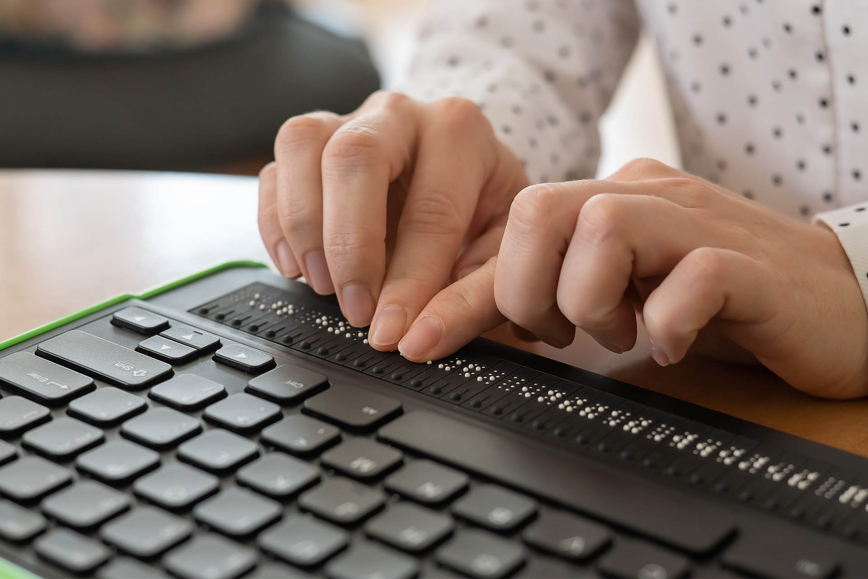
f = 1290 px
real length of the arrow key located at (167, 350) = 16 mm.
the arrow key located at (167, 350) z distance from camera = 348 mm.
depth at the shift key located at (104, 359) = 342 mm.
